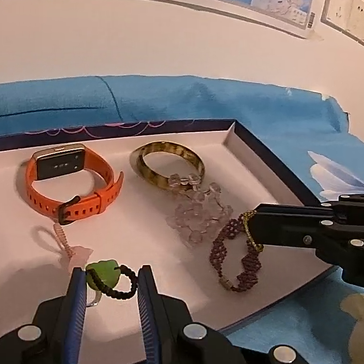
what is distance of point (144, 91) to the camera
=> It's about 321 millimetres away.
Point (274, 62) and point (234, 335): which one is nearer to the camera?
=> Point (234, 335), I think.
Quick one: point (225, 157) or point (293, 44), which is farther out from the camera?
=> I'd go with point (293, 44).
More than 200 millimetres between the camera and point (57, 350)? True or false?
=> false
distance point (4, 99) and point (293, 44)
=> Around 424 millimetres, point to point.
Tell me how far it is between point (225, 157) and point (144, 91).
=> About 114 millimetres.
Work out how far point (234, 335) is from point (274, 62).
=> 400 millimetres or so.
